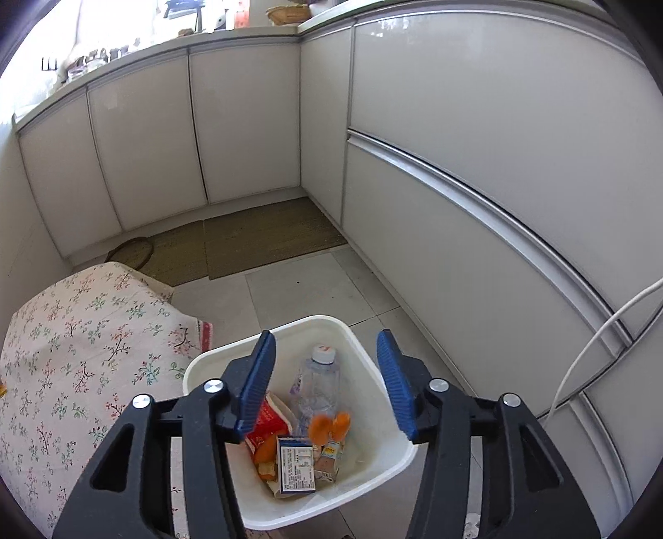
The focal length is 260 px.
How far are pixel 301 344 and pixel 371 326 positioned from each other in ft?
1.116

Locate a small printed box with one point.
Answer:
(296, 464)

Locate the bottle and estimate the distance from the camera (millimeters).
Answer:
(317, 382), 340 millimeters

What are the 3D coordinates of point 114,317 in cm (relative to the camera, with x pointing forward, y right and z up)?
(30.8, -35.1, -7.1)

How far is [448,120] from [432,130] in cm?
4.2

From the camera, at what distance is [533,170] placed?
219 mm

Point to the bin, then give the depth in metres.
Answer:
(207,361), 0.279 metres

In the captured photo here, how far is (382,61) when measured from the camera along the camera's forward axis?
37.7 cm

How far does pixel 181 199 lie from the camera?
86.1cm

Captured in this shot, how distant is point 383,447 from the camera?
0.956ft

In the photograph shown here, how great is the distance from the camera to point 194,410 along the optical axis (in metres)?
0.061

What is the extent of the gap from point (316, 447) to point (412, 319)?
0.397 m

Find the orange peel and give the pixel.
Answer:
(326, 426)

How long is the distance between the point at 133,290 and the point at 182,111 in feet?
2.214

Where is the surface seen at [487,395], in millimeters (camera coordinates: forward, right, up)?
(374, 305, -229)

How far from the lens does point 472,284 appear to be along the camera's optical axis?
376 millimetres

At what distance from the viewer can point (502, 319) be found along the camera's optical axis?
324mm

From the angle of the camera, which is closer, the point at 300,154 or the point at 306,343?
the point at 306,343

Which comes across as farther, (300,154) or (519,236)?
(300,154)

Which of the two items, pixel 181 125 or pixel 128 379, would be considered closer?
pixel 128 379

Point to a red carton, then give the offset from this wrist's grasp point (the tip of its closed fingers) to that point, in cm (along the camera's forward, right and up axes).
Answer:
(269, 419), offset (24.1, -9.6, -20.5)

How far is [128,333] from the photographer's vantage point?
289mm
